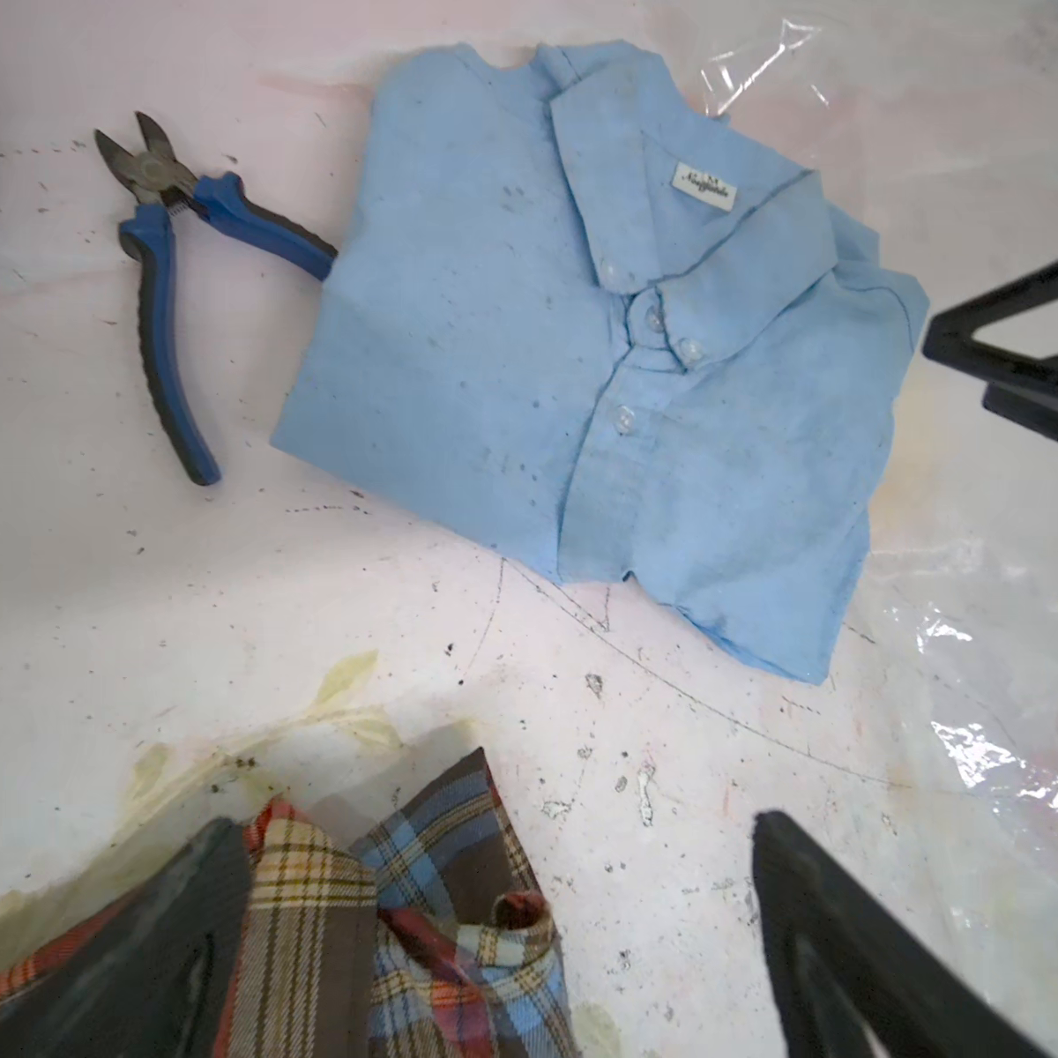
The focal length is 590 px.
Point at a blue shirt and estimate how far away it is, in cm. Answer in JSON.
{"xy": [601, 368], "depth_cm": 26.5}
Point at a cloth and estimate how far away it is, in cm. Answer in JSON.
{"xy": [401, 957], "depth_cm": 17.9}
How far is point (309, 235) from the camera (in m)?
0.258
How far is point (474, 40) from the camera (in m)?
0.325
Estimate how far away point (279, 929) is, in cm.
17.6
